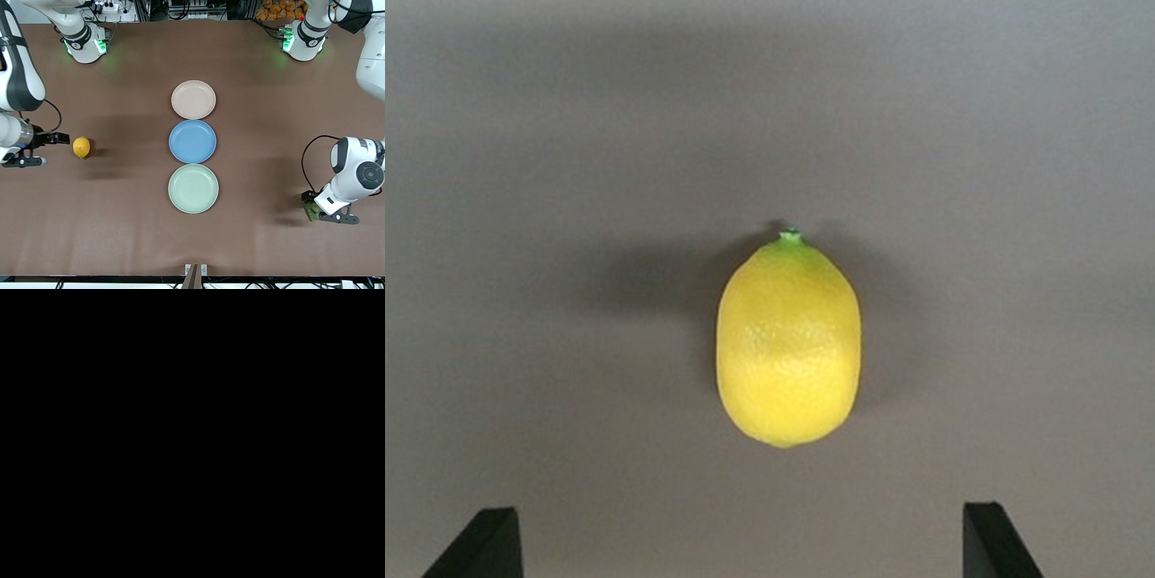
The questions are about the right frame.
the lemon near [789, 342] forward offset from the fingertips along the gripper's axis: 5.0 in
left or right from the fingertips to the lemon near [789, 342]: Right
